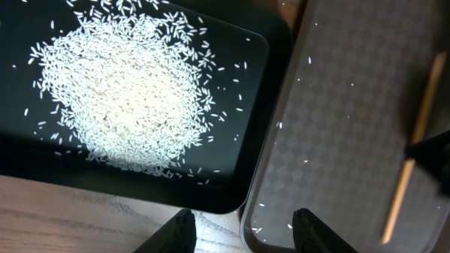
Measured from the camera, the black tray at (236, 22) is 23 centimetres away.
Viewed through the wrist-mounted camera, the black tray is displaced vertically from the gripper's boresight by 7 centimetres up.
